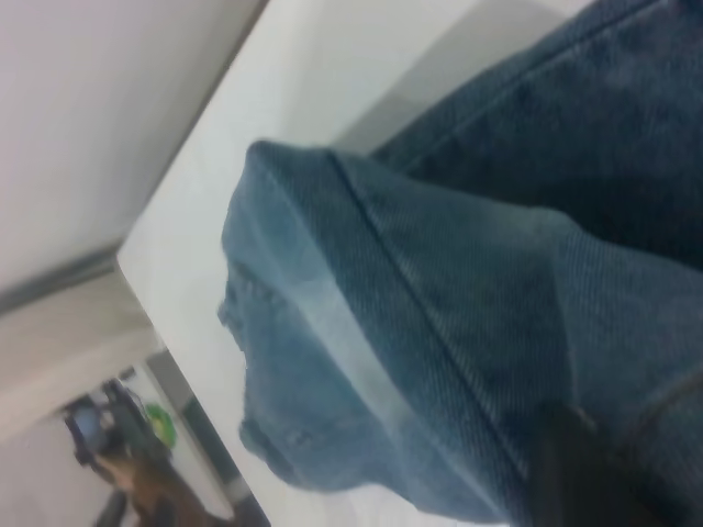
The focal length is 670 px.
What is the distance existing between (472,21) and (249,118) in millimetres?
185

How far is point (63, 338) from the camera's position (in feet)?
2.50

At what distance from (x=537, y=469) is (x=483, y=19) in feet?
0.60

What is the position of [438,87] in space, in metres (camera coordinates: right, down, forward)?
(0.039, -0.076, 0.278)

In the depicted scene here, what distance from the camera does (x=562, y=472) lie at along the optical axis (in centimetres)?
9.8

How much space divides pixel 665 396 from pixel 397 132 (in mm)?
206

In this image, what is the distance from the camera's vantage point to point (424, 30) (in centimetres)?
26.7

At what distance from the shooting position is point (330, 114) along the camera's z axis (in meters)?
0.34

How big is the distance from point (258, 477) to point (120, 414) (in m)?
0.87

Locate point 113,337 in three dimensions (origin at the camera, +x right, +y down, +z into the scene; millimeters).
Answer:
(-271, 79, 784)

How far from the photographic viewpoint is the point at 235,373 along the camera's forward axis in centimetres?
63.8

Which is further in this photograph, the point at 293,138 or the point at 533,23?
the point at 293,138

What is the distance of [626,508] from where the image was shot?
0.09 metres

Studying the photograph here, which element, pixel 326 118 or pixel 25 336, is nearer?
pixel 326 118

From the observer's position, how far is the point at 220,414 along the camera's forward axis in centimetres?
73.9

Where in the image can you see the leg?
(417, 331)

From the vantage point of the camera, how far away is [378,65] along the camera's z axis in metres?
0.30

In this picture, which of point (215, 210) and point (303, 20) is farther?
point (215, 210)
